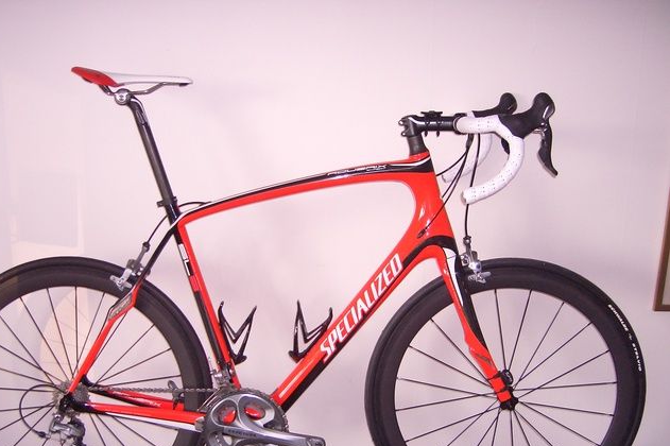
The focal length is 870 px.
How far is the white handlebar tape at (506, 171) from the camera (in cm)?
181.4
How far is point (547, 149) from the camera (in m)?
1.724
